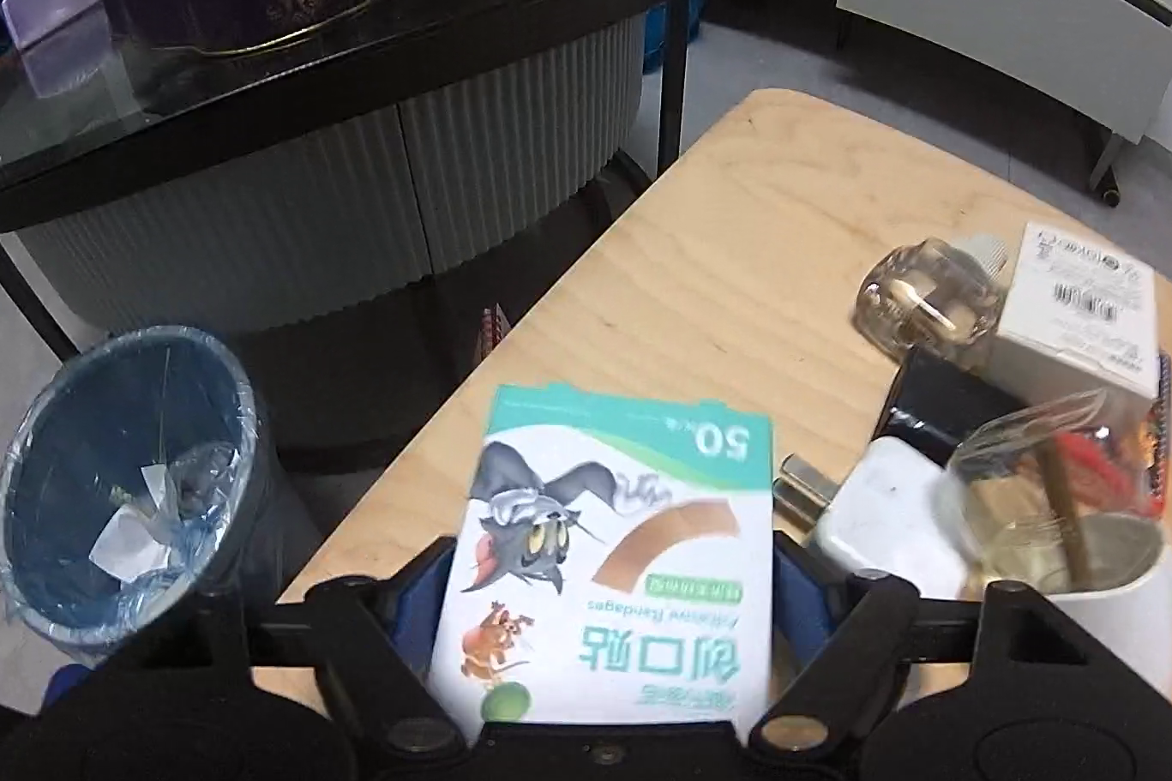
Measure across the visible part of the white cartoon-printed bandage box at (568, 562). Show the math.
Real span ~ 6.2 cm
Edges: (453, 560), (772, 568)
Span in the image = sqrt((772 - 453)**2 + (568 - 560)**2) = 319 px
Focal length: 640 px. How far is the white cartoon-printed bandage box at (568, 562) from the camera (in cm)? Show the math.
Distance = focal length * real span / span in the image = 640 * 6.2 / 319 = 12.4 cm
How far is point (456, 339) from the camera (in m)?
0.523
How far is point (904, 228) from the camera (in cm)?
25.6
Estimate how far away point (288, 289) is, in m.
0.382
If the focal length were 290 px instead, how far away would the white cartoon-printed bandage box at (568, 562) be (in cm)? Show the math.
Distance = focal length * real span / span in the image = 290 * 6.2 / 319 = 5.6 cm
